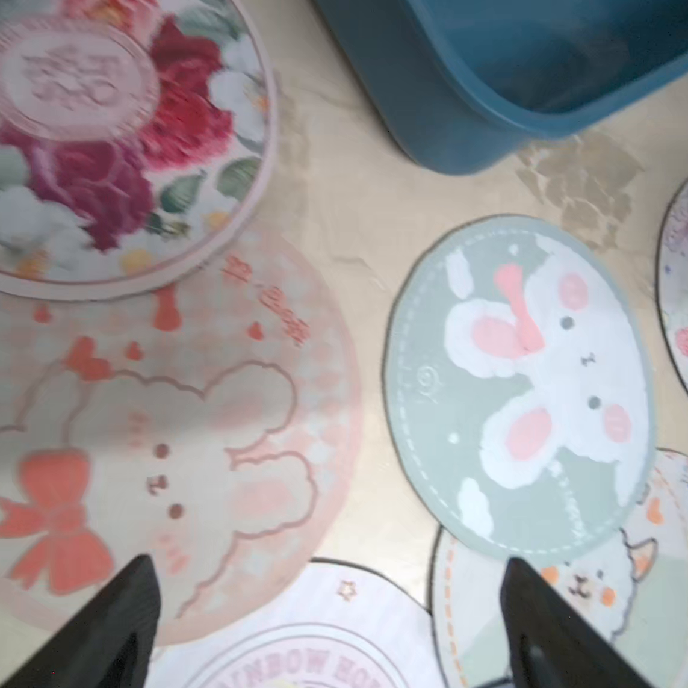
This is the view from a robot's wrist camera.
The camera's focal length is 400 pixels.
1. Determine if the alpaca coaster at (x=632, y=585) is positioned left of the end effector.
No
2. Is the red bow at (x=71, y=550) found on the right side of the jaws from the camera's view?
No
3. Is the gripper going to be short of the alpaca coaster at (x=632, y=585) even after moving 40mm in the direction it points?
Yes
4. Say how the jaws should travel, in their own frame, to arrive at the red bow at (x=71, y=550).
109mm left, 50mm down and 48mm forward
